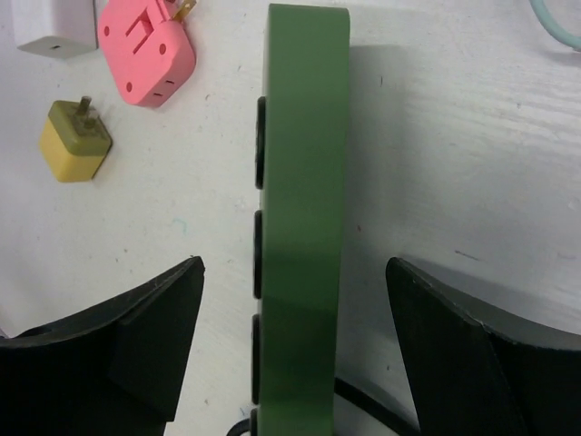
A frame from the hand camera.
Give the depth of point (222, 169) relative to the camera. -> 205 millimeters.
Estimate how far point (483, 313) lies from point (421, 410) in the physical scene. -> 43 millimeters.
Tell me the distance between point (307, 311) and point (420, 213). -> 65 millimeters.
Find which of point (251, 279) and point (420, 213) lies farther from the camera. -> Point (251, 279).
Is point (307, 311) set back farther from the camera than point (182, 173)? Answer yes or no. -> No.
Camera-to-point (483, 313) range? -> 86 millimeters.
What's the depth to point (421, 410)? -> 109 millimeters.
